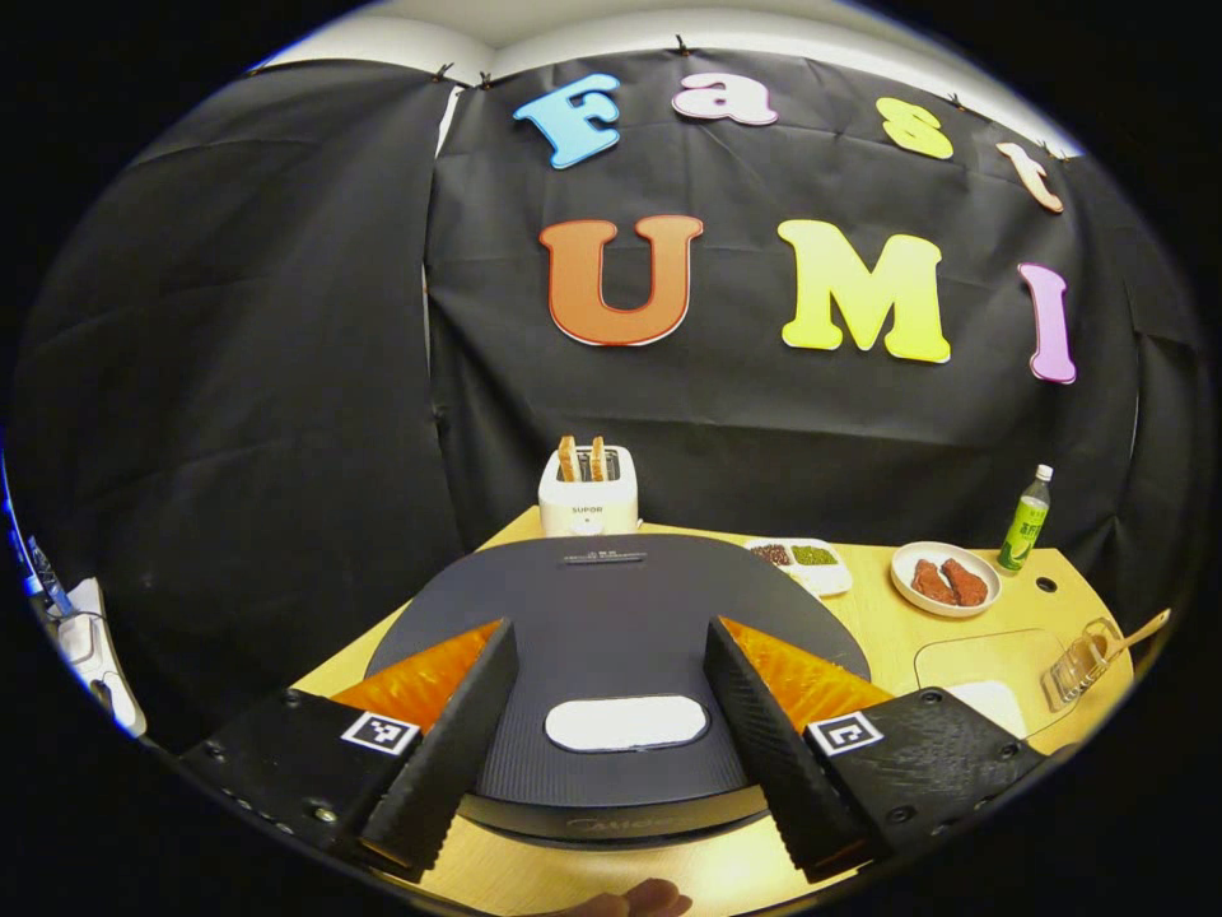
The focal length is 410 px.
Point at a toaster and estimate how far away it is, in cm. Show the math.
Position in the image: (591, 507)
Opposite edges: (539, 497), (637, 487)
Apparent size = √((637 − 539)² + (497 − 487)²) = 99 px
Physical size ≈ 12.8 cm
Distance from the camera = focal length × physical size / apparent size = 410 × 12.8 / 99 = 53.0 cm
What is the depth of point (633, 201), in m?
0.642
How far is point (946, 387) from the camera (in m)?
0.609
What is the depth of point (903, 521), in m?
0.698
